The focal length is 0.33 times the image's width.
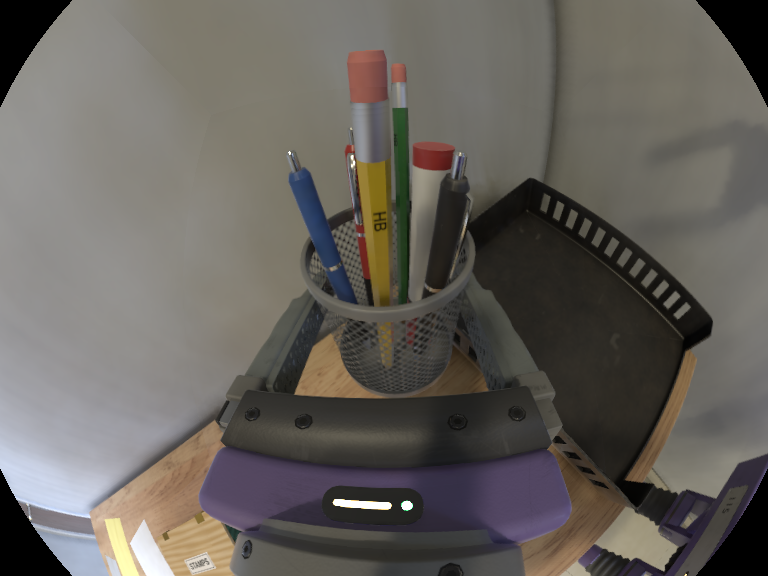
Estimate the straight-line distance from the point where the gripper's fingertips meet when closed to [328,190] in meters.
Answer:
0.106

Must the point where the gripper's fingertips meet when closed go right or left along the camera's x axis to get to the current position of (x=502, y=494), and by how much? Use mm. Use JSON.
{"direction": "right", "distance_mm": 17}

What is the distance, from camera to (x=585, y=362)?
216mm

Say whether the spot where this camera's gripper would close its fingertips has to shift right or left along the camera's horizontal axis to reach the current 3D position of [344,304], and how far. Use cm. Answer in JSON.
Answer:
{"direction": "left", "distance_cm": 2.0}

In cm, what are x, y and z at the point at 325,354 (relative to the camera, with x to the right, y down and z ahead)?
(-7.3, 8.3, 30.6)

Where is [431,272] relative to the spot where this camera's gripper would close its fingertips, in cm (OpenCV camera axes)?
(1.4, 0.0, -6.6)

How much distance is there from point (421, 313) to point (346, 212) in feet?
0.256

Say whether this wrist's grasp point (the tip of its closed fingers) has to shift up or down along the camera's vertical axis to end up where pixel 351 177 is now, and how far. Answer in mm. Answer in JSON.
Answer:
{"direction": "up", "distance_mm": 48}

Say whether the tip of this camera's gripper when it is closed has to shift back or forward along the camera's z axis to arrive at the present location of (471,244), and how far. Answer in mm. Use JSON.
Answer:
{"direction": "back", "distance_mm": 58}

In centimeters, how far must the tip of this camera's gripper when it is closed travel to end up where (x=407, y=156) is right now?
7.9

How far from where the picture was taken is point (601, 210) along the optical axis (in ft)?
1.220

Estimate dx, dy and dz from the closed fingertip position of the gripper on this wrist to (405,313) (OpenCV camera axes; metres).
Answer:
(0.002, 0.015, -0.078)

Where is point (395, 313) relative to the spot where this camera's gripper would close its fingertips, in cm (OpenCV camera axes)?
(-0.1, 1.5, -7.8)

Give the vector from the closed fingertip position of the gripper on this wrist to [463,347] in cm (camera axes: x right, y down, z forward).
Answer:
(7.4, 6.6, 7.6)

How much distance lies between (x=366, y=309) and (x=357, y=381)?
90 millimetres

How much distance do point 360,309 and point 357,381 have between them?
90 millimetres

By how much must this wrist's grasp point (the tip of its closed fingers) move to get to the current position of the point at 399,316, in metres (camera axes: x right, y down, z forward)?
(0.000, 0.017, -0.077)

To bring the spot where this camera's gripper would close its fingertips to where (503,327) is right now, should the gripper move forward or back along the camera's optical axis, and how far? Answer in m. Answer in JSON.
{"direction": "back", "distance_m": 0.071}

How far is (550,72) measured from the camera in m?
0.255

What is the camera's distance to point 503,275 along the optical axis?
11.97 inches
